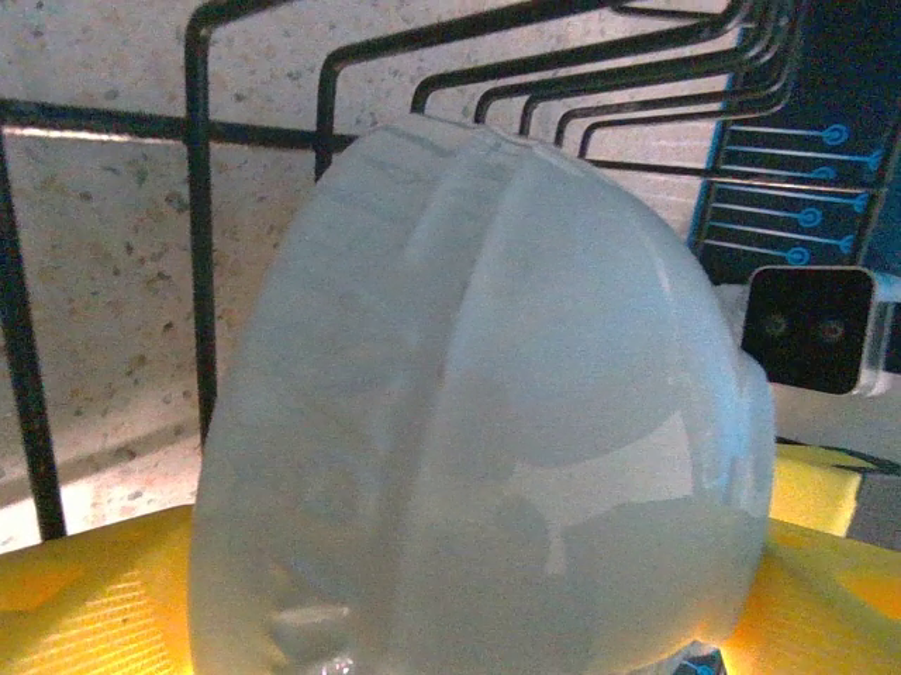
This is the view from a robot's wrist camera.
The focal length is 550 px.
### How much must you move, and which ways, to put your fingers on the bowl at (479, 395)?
Right 2 millimetres, then up 38 millimetres, then back 14 millimetres.

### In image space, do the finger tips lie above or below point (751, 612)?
Above.

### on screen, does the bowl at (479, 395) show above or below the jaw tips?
Above.

